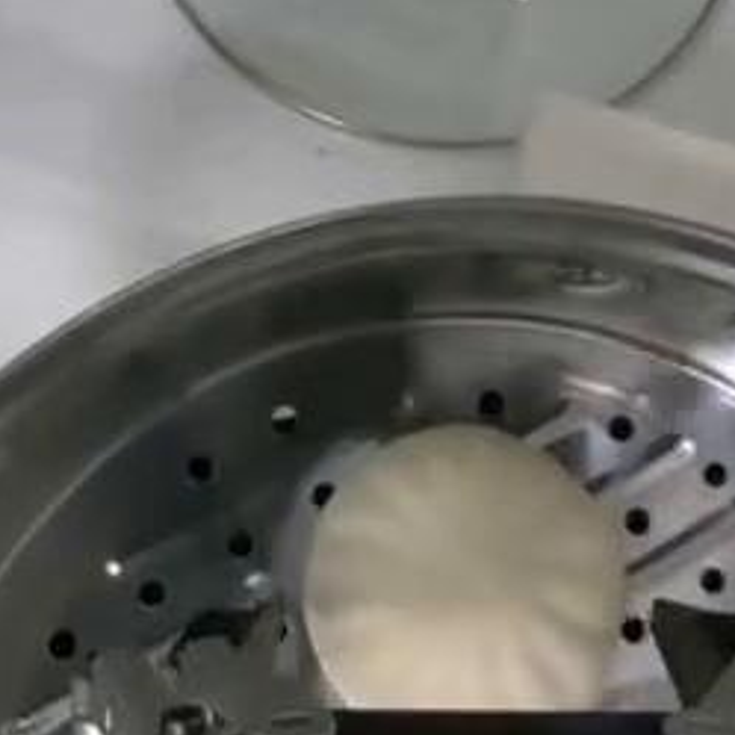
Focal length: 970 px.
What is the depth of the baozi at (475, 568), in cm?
22.2
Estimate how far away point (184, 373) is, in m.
0.22
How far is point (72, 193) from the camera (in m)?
0.41
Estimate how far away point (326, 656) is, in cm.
21.7
